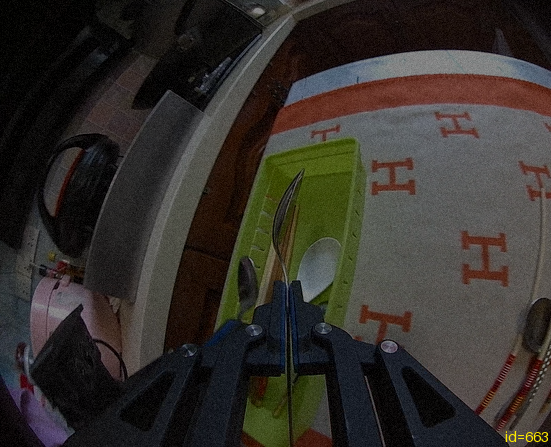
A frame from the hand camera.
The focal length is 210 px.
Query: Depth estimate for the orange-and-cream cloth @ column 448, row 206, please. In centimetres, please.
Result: 14.5 centimeters
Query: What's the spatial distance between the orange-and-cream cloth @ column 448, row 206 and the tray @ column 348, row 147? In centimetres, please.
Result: 11.1 centimeters
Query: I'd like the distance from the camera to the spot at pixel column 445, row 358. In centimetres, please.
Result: 10.9 centimeters
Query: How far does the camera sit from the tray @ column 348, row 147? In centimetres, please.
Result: 18.7 centimeters
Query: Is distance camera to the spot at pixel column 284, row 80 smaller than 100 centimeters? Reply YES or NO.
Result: YES
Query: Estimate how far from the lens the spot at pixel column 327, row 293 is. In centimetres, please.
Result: 18.8 centimeters
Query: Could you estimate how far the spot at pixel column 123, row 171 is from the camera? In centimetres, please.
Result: 22.9 centimeters
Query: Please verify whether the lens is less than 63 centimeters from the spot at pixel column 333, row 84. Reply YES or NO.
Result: YES
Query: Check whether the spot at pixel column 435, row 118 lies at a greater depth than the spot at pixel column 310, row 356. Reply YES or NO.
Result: YES
